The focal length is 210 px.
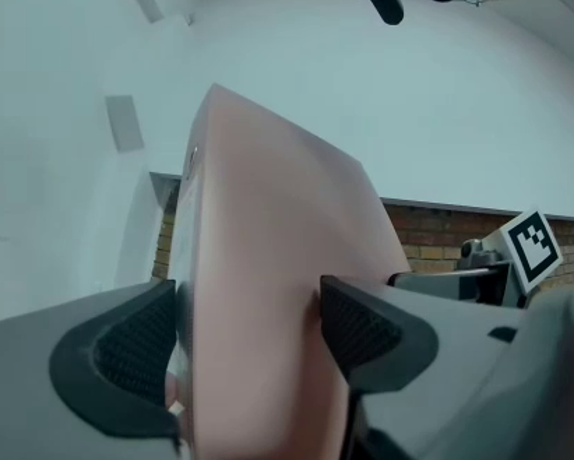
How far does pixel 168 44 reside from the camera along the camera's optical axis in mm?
582

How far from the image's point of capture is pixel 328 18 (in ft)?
2.409

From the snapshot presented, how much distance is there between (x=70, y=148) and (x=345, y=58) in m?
1.126

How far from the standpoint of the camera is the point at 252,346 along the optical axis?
0.077 m

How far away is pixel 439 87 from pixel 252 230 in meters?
1.114

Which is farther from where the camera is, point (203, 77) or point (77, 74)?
point (203, 77)

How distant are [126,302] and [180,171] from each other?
749 mm

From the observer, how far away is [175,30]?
58.4 cm

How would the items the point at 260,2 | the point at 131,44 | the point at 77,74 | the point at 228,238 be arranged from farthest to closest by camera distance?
the point at 260,2 → the point at 131,44 → the point at 77,74 → the point at 228,238

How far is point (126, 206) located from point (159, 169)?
188 millimetres

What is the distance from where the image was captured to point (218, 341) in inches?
2.77

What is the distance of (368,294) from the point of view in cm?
7.4

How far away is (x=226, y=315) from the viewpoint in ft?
0.251

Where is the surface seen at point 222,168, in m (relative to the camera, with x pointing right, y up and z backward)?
(-0.032, 0.031, -0.099)

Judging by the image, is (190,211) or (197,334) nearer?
(197,334)

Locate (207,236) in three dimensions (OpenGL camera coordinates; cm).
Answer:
(-3.3, -0.4, -8.5)

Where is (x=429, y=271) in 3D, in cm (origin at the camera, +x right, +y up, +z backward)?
(58.6, -19.2, -83.2)

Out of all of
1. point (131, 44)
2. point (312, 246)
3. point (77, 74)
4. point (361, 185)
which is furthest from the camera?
point (131, 44)

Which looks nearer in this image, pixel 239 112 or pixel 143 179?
pixel 239 112

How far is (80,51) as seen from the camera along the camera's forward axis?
1.006ft

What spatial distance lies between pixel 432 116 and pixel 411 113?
10.0cm

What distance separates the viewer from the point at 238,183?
0.334 ft

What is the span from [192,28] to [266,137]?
126.9 centimetres
